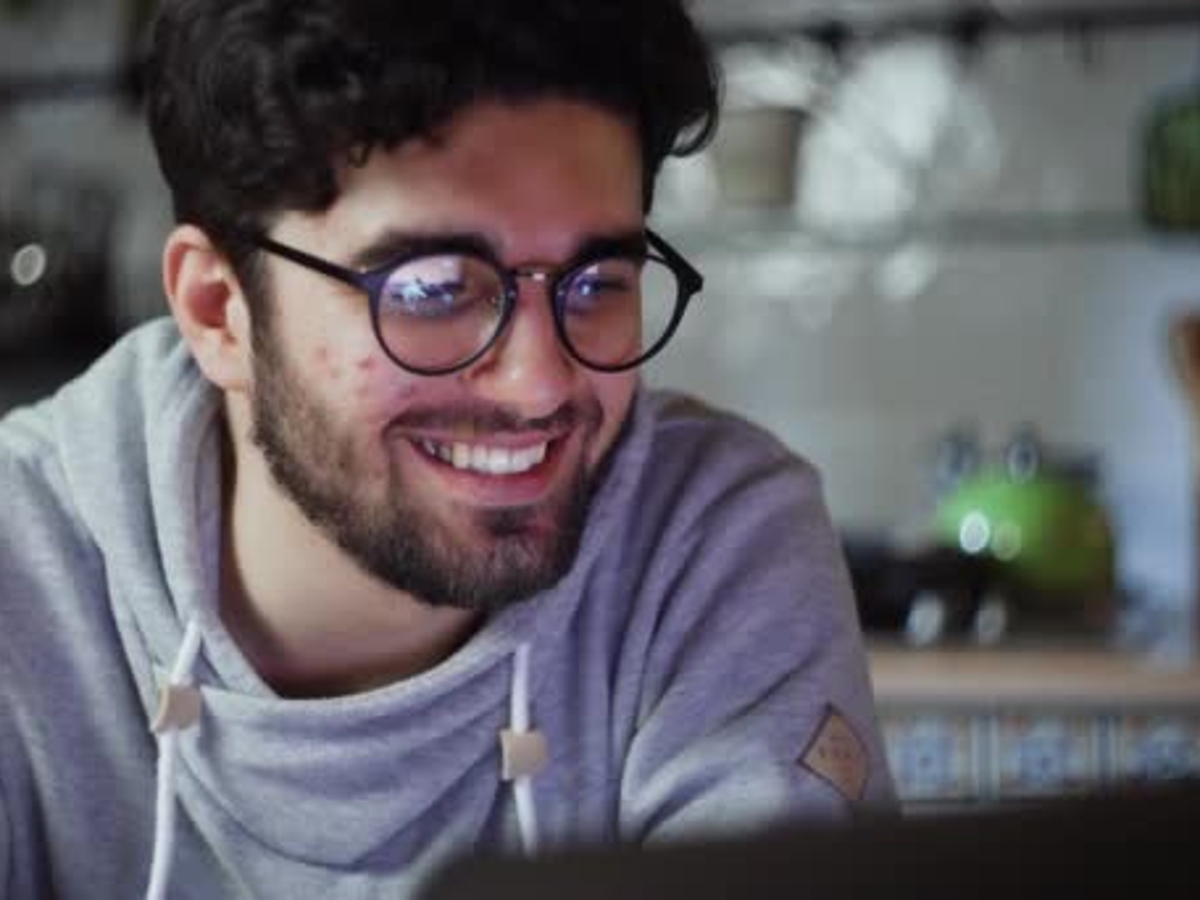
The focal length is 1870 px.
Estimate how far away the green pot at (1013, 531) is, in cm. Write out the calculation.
Edges: (937, 506), (1115, 565)
Physical span ≈ 24.5 cm
Span in pixels = √((1115 - 937)² + (565 - 506)²) = 188 px
Depth = focal length × physical span / span in pixels = 1870 × 24.5 / 188 = 243.7 cm
